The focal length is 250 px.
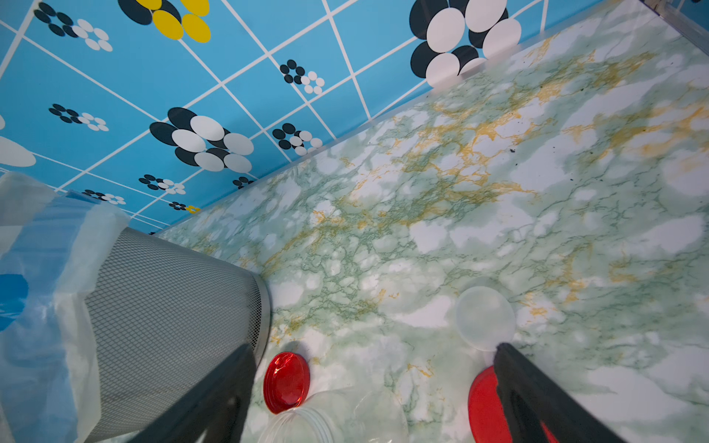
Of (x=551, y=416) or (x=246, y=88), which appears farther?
(x=246, y=88)

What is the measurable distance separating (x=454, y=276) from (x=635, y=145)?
21.8 centimetres

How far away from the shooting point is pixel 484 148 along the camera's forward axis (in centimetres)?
32.3

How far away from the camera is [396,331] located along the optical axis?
0.281m

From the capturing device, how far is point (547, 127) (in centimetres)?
29.8

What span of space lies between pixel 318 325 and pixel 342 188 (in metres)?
0.199

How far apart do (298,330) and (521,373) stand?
317 millimetres

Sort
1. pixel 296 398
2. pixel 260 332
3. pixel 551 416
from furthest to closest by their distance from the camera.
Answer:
1. pixel 260 332
2. pixel 296 398
3. pixel 551 416

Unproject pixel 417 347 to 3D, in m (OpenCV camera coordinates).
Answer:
(0.053, 0.130, 0.264)

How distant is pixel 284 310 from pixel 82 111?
19.35 inches

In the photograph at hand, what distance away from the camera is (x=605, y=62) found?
11.73 inches

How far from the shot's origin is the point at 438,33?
363 millimetres

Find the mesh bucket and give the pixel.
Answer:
[165, 306]

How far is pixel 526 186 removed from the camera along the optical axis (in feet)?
0.921

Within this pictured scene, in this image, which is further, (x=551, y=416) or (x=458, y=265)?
(x=458, y=265)

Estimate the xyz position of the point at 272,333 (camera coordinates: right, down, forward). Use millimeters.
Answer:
(-137, 157, 355)

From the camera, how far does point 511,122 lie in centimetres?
32.2

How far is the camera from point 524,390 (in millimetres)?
74
